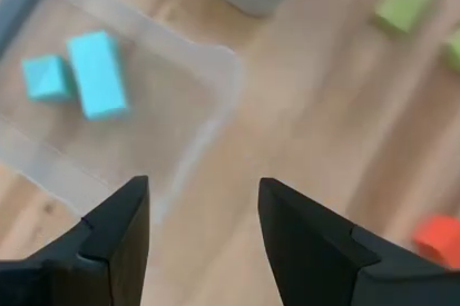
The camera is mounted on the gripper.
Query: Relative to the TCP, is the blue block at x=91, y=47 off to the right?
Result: no
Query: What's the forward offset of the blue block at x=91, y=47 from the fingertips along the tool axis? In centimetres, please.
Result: 16.9 centimetres
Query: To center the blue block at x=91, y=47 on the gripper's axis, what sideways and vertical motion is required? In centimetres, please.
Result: 7.6 centimetres to the left and 2.5 centimetres up
